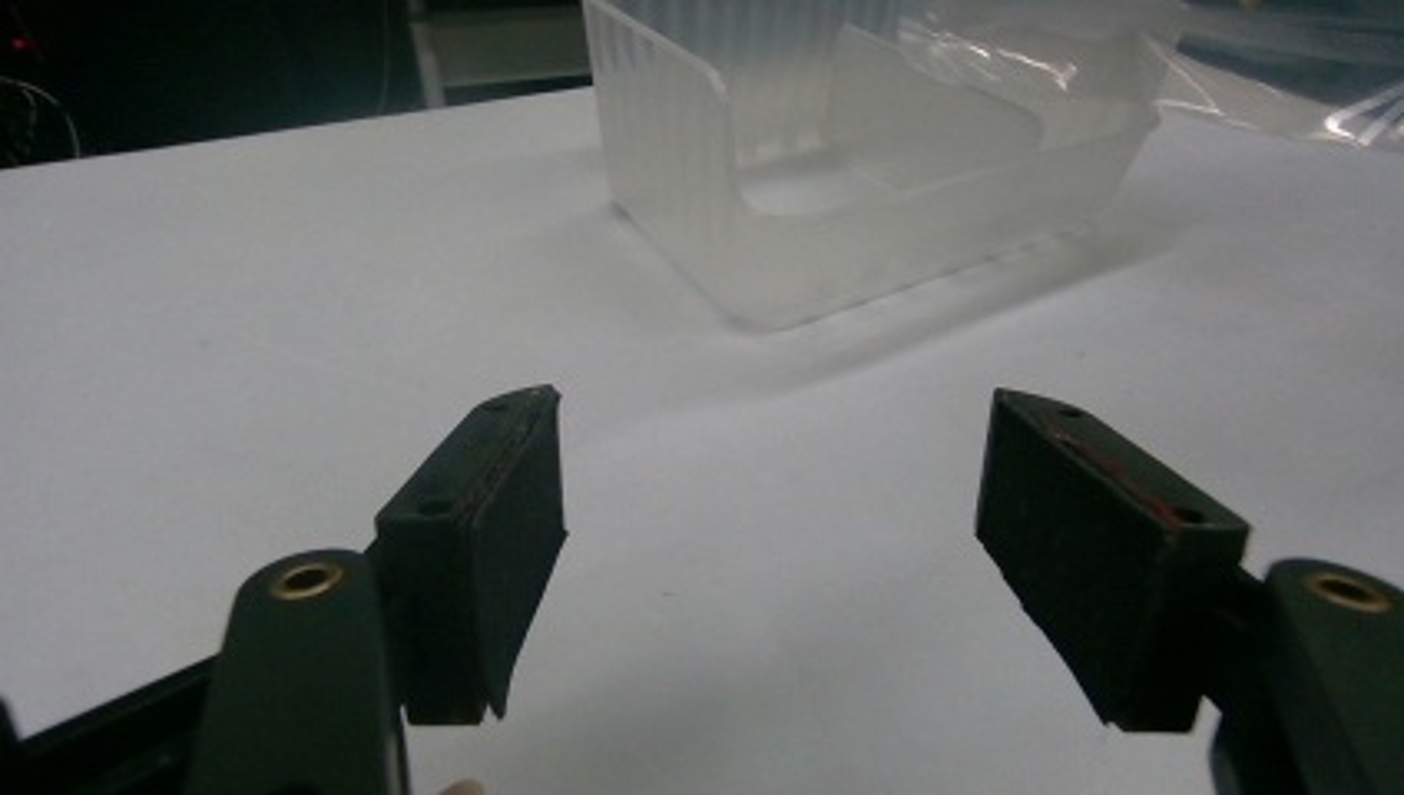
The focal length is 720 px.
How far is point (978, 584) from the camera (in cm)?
19.8
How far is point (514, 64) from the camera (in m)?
1.62
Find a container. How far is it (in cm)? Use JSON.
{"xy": [846, 150], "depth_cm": 37.8}
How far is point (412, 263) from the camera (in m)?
0.30
